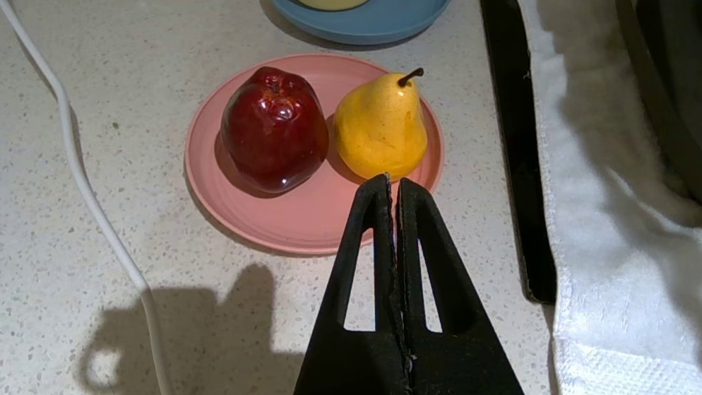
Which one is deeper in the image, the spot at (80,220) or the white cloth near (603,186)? That would be the white cloth near (603,186).
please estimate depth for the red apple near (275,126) Around 11.4 inches.
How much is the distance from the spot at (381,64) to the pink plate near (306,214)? Close to 7.6 inches.
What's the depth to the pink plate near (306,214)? It's roughly 13.3 inches from the lens.
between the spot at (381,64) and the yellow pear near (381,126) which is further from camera That would be the spot at (381,64).
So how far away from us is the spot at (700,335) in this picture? It's about 11.9 inches away.
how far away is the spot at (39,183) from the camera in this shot Somewhere near 13.4 inches.
